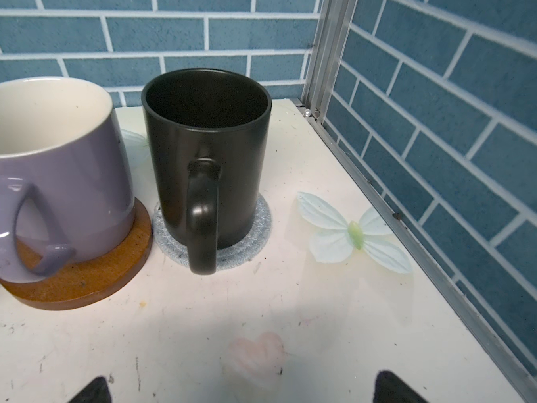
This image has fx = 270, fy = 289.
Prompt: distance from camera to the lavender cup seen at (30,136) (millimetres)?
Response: 185 mm

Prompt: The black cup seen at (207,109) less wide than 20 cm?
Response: yes

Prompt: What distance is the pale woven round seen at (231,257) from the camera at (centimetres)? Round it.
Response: 22 cm

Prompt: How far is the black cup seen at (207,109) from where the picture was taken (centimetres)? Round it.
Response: 21 cm

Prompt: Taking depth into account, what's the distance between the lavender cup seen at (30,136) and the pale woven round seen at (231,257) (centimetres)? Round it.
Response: 16 cm

